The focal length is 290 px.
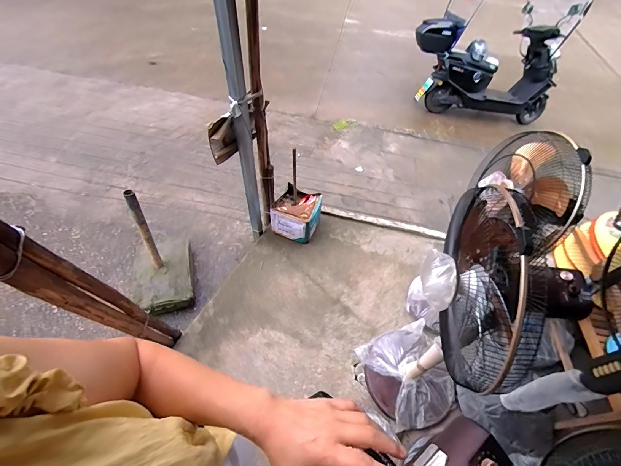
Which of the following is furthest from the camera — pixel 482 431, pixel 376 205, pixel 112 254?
pixel 376 205

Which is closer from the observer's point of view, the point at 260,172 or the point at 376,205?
the point at 260,172

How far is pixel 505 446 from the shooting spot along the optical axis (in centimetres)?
113.7

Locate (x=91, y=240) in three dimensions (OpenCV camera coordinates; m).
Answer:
(-1.392, 0.050, 1.842)

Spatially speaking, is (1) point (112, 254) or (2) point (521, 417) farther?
(1) point (112, 254)

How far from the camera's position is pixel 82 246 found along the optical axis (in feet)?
6.073

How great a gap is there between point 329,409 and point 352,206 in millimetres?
2327

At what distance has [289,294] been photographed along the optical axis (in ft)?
4.988

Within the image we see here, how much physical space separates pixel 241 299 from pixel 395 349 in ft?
2.600

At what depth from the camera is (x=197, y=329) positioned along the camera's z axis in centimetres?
140.6

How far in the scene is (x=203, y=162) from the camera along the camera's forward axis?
2591 mm

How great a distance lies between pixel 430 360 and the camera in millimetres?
1087

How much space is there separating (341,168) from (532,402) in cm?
225.6

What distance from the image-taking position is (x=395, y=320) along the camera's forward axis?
147.1 cm

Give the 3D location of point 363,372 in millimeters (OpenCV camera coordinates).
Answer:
(243, 634, 1320)

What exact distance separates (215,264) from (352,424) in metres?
1.758

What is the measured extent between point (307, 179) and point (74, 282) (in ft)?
7.592

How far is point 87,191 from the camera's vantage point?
2146mm

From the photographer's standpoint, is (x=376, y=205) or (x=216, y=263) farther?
(x=376, y=205)

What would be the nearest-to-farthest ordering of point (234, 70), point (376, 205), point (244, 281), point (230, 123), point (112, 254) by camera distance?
point (234, 70)
point (230, 123)
point (244, 281)
point (112, 254)
point (376, 205)

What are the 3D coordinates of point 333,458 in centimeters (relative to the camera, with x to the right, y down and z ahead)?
(2.3, 22.2, 28.6)

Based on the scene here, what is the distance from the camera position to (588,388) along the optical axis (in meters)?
0.877

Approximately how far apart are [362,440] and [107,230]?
216.2 centimetres
